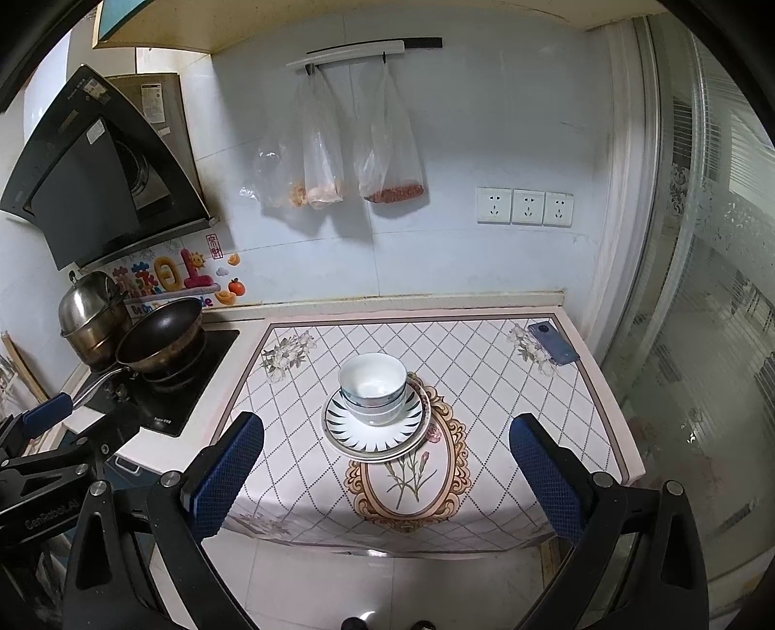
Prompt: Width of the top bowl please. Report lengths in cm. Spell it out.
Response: Eleven centimetres.

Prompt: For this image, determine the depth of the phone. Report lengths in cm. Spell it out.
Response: Sixty-four centimetres.

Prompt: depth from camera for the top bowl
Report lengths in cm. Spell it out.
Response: Fifty-five centimetres.

